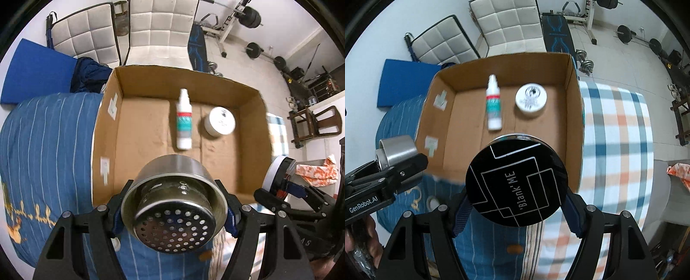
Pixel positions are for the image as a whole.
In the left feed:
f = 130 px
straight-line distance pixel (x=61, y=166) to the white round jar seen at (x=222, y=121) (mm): 409
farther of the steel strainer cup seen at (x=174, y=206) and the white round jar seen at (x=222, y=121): white round jar
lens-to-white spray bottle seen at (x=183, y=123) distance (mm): 275
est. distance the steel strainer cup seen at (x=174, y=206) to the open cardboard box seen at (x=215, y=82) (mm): 262
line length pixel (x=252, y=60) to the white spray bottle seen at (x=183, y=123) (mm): 2107
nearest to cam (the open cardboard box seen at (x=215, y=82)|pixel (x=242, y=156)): open cardboard box seen at (x=215, y=82)
